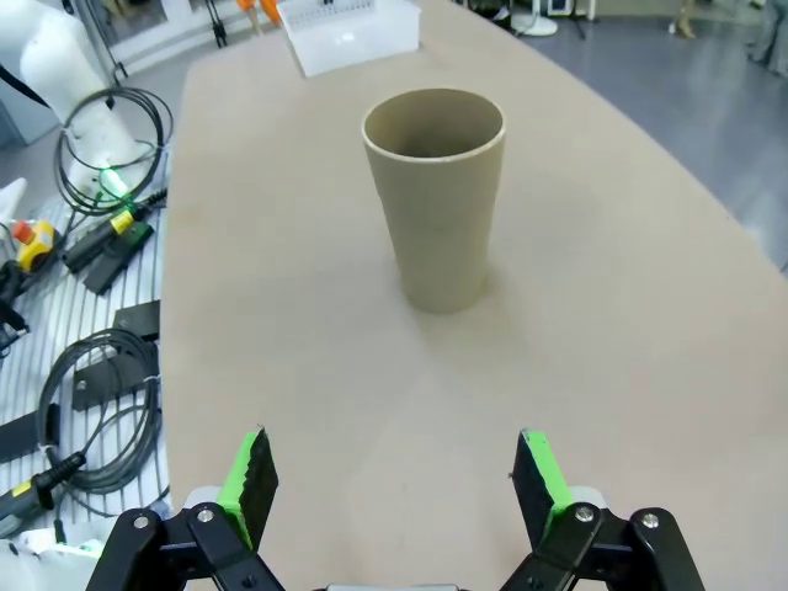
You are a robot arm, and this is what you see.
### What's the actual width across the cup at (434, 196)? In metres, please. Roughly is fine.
Approximately 0.08 metres.

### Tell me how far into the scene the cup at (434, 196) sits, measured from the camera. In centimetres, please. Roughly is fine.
Roughly 25 centimetres from the viewpoint.

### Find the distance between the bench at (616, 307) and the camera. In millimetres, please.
The bench at (616, 307) sits about 342 millimetres away.

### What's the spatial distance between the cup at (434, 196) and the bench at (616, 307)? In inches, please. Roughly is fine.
Roughly 8 inches.

